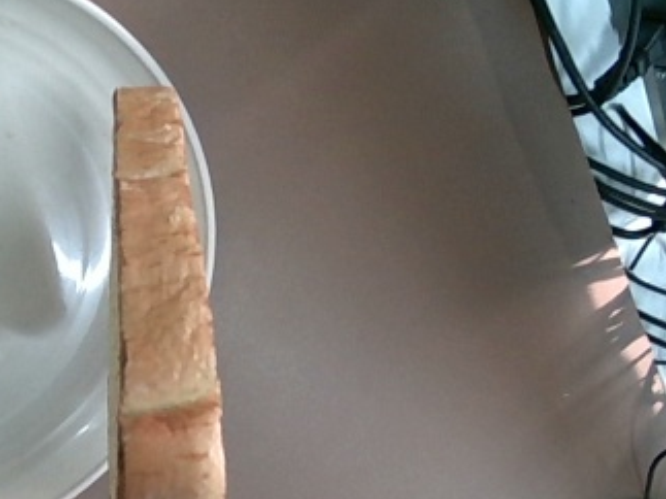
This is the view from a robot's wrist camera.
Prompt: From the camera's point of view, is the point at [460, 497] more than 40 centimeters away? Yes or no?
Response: yes

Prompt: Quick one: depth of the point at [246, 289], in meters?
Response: 0.362

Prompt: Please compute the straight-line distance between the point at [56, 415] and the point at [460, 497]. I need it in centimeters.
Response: 34.9

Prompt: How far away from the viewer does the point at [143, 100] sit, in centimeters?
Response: 16.4

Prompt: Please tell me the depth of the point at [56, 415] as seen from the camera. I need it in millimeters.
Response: 292

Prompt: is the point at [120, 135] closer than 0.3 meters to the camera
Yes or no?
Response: yes

